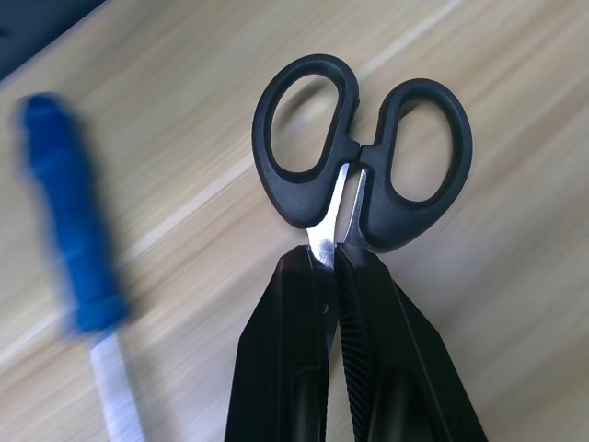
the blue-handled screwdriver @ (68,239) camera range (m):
0.123
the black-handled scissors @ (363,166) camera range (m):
0.108
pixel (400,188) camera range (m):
0.118
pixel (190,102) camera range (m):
0.141
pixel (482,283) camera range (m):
0.108
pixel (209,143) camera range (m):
0.136
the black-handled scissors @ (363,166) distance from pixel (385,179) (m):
0.007
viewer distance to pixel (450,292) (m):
0.109
